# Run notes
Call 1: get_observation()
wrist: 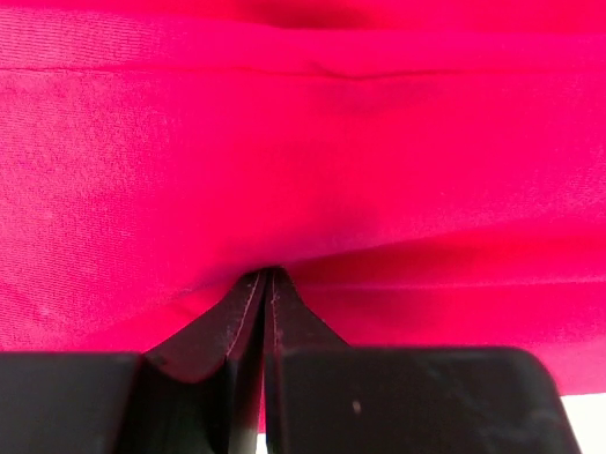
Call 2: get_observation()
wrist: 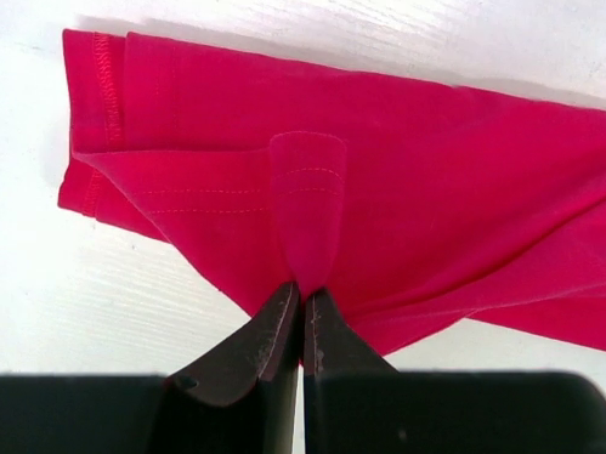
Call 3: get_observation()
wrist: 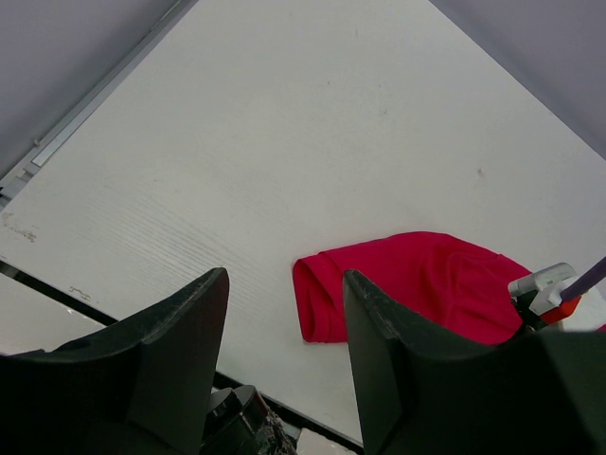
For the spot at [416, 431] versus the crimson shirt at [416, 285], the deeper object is the crimson shirt at [416, 285].
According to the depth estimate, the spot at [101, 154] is thirty-seven centimetres from the camera.
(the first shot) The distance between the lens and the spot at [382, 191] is fourteen centimetres.
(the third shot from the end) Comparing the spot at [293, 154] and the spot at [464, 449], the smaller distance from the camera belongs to the spot at [464, 449].
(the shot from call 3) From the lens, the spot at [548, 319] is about twenty-three centimetres away.
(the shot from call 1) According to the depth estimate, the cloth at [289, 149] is thirteen centimetres from the camera.
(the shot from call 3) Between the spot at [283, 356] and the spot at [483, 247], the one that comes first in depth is the spot at [283, 356].
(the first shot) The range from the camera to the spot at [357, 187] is thirteen centimetres.
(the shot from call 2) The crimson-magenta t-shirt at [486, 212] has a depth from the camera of twenty-four centimetres.
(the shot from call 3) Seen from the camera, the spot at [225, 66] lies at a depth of forty-five centimetres.
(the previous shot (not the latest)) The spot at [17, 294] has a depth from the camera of thirty centimetres.
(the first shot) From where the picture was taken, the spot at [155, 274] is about fourteen centimetres away.
